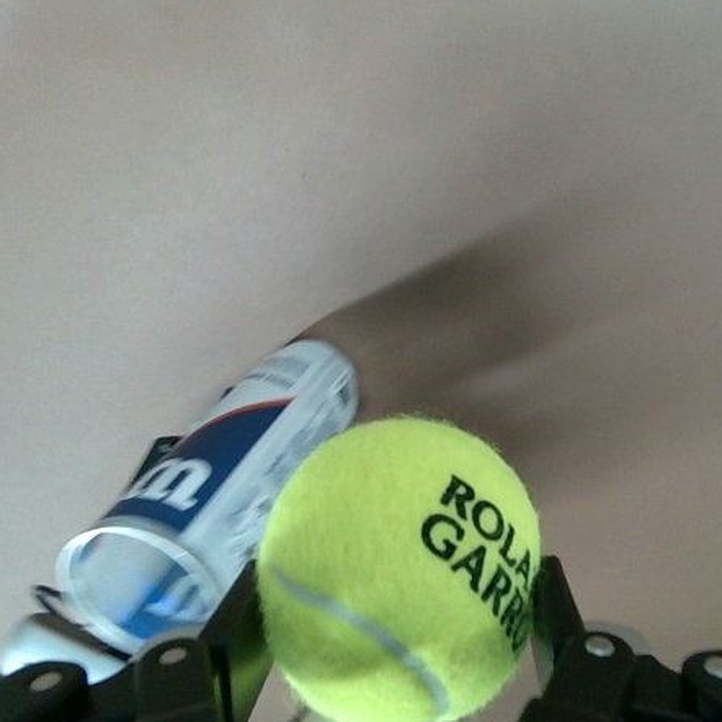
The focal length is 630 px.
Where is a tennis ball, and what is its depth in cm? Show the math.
Pixel: (399, 562)
Endpoints: (258, 556), (530, 594)
Size in pixels = sqrt((530 - 258)**2 + (594 - 556)**2) = 275 px
Actual size ~ 5.9 cm
Depth = focal length * actual size / size in pixels = 630 * 5.9 / 275 = 13.5 cm
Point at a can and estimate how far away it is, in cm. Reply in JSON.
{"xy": [152, 569], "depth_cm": 29.9}
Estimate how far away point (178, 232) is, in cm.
42.4
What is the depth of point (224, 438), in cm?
33.7
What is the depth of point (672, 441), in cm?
41.4
